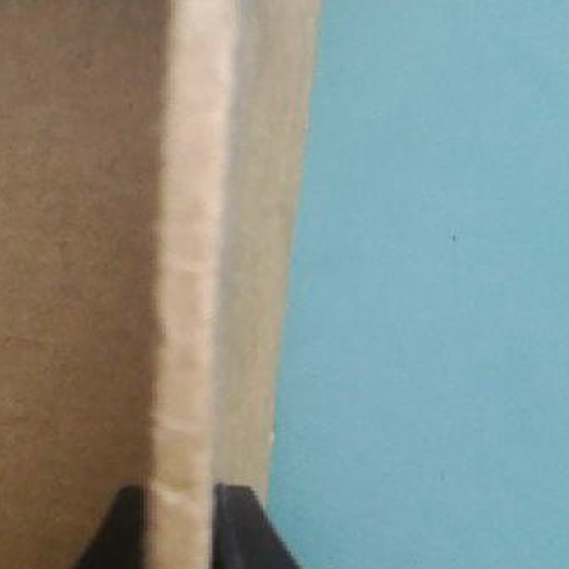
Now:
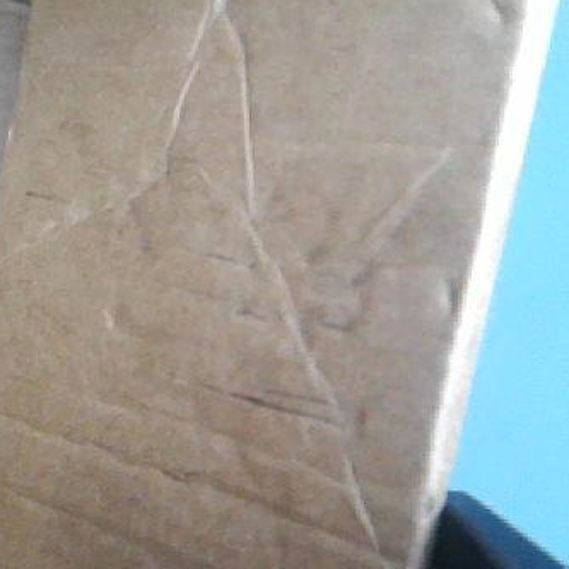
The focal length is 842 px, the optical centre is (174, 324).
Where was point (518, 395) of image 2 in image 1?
[337, 307]
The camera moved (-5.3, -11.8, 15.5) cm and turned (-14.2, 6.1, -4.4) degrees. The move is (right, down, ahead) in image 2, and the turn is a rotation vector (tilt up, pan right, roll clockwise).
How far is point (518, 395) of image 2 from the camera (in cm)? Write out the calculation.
Same point in image 1: (337, 307)
Lens distortion: small
Corrected for the turn = (337, 307) rotated by (14.2, -6.1, 4.4) degrees = (258, 104)
Disparity in y = 104 - 395 = -291 px
Pixels from centre = 104 - 324 = -220 px
Depth = (focal length * move down - pixels from centre * move ahead) / disparity = (842 * (-11.8) - (-220) * 15.5) / (-291) = (-9935.6 - (-3410)) / (-291) = -6525.6 / (-291) = 22.4 cm
